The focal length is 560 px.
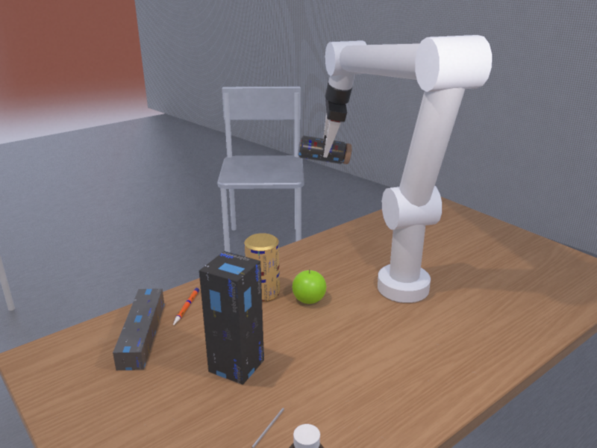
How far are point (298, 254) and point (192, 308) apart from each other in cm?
29.3

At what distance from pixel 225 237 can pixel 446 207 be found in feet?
5.417

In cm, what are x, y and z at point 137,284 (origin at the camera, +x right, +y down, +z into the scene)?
(-81.0, 30.6, 282.2)

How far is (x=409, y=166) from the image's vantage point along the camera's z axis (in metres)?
0.980

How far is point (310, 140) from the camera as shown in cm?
151.3

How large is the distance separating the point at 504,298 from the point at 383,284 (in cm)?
24.3

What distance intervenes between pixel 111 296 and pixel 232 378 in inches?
78.88

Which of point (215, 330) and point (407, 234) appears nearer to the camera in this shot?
point (215, 330)

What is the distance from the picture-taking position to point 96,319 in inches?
41.37

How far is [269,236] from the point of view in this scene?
1089 mm

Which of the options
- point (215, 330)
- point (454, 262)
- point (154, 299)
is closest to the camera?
point (215, 330)

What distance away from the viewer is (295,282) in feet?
3.536

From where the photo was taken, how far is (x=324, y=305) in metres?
1.094

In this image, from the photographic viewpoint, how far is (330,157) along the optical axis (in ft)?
4.987

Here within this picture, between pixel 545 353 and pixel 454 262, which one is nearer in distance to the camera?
pixel 545 353

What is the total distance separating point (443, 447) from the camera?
80.1 cm

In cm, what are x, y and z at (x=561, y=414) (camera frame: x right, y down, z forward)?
(96.0, 69.3, 204.6)

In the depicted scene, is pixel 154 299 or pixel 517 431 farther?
pixel 517 431

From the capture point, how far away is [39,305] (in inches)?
104.69

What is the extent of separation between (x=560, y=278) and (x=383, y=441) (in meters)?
0.610

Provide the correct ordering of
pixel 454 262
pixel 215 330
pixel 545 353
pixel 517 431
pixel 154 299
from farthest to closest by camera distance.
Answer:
pixel 517 431, pixel 454 262, pixel 154 299, pixel 545 353, pixel 215 330

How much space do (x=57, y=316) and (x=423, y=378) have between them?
2.138 meters

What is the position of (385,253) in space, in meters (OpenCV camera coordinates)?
(0.198, 0.067, 1.276)
